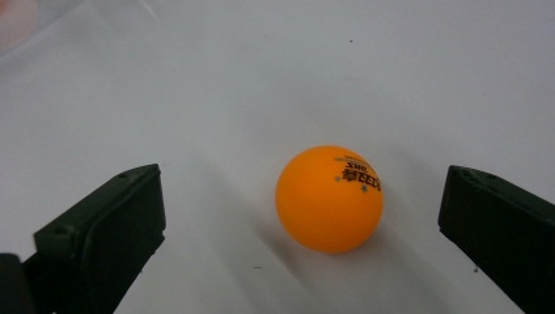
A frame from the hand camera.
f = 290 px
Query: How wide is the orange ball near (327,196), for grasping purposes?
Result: 4 cm
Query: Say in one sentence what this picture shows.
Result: An orange ball with dark printing rests on a pale surface between the two black fingers of a gripper.
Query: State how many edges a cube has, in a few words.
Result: Twelve edges
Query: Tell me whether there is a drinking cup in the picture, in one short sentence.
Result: No, there is no drinking cup in the picture.
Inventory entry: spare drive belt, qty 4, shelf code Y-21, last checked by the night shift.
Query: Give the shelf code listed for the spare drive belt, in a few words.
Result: Shelf code Y-21
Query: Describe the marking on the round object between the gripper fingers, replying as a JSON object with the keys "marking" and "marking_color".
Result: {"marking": "printed characters", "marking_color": "black"}
